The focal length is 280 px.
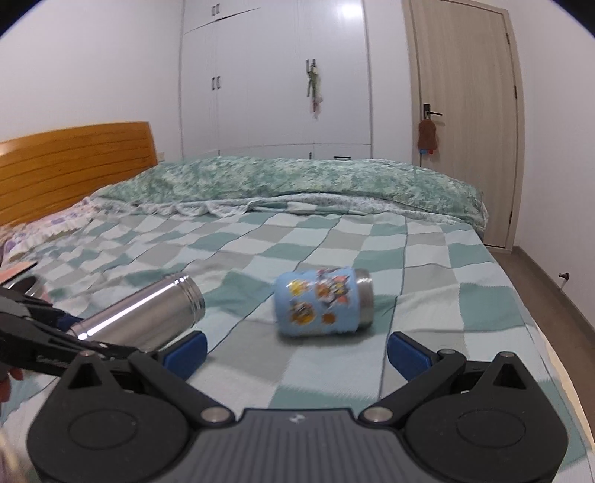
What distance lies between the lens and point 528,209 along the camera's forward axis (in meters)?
1.494

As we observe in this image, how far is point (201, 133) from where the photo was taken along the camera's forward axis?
2199mm

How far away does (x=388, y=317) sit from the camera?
1.157 ft

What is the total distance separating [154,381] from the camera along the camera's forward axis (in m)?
0.067

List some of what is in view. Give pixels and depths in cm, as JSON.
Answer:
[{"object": "blue sticker cup", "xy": [319, 302], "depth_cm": 30.9}]

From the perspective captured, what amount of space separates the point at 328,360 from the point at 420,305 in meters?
0.158

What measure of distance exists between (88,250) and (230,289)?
1.975ft

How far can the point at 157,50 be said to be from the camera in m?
1.639

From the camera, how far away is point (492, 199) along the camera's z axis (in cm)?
167.7

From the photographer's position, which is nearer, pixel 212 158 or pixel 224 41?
pixel 212 158

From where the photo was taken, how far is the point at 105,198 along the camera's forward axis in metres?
1.134

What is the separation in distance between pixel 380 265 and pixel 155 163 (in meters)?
2.117

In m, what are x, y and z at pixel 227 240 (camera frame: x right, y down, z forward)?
(-0.178, -0.067, 0.661)

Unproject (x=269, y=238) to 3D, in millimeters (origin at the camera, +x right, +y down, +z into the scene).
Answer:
(-75, -73, 679)

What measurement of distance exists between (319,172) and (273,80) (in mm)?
1496

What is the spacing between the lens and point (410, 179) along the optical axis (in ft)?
2.830

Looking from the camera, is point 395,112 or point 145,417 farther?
point 395,112

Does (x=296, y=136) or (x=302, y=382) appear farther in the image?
(x=296, y=136)
